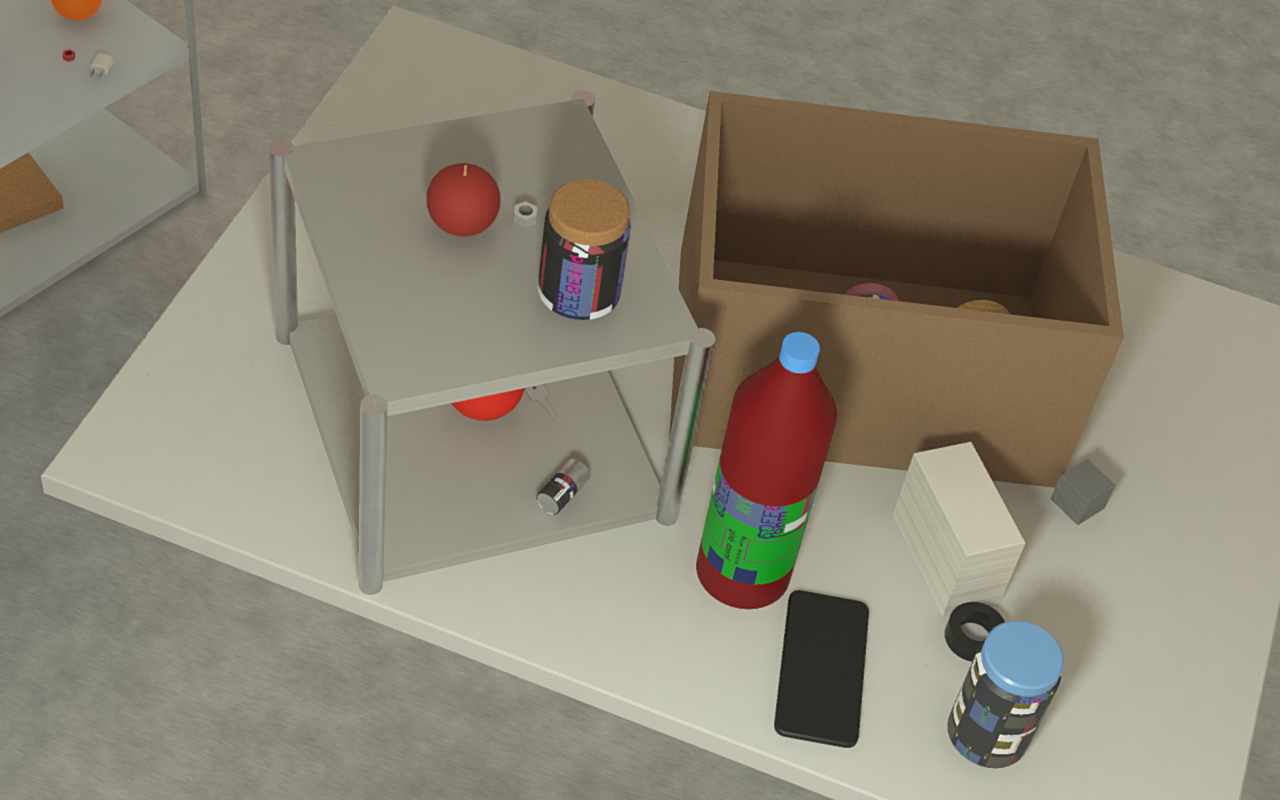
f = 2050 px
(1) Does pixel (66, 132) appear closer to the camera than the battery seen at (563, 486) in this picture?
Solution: no
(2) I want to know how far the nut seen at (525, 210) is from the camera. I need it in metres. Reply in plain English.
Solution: The camera is separated from the nut seen at (525, 210) by 1.79 m.
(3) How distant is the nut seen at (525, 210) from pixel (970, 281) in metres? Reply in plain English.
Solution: The distance from pixel (970, 281) to the nut seen at (525, 210) is 0.56 m.
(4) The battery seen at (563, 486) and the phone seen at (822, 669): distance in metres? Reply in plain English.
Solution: Between the battery seen at (563, 486) and the phone seen at (822, 669), the distance is 0.29 m.
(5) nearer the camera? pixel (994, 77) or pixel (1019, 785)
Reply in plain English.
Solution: For pixel (994, 77) versus pixel (1019, 785), closer to the camera is pixel (1019, 785).
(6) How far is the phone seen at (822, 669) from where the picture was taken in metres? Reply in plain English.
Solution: The phone seen at (822, 669) appears at a camera distance of 1.81 m.
